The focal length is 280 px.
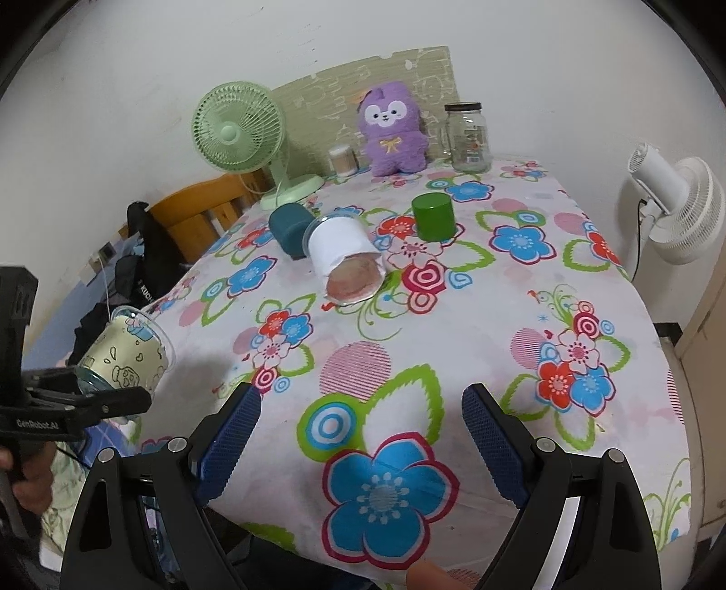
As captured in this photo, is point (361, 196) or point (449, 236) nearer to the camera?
point (449, 236)

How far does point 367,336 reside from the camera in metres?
0.244

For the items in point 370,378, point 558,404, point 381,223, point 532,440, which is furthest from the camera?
point 381,223

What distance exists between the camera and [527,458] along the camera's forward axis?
63 millimetres

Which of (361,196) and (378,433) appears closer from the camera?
(378,433)

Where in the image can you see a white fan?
(677, 203)

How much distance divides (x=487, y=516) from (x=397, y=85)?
0.703m

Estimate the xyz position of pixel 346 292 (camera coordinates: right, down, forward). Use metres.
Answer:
(-0.014, -0.018, 0.272)

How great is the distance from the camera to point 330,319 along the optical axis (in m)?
0.273

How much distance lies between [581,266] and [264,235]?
504 millimetres

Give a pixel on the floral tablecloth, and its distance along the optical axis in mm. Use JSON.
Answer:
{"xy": [453, 317], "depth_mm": 231}

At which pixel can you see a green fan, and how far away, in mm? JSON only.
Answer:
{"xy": [241, 132], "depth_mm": 438}

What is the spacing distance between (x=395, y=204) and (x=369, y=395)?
0.334 meters

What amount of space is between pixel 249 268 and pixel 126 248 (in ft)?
3.317

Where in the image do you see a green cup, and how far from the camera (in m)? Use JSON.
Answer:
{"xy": [434, 215], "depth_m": 0.301}

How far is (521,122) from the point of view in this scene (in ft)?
1.492

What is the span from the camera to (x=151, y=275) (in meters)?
0.834

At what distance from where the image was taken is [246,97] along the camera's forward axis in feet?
1.288

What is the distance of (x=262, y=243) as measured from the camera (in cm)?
46.9

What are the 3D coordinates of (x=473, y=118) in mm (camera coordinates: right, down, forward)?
(205, -348, 390)

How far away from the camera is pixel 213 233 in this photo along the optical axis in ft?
2.967
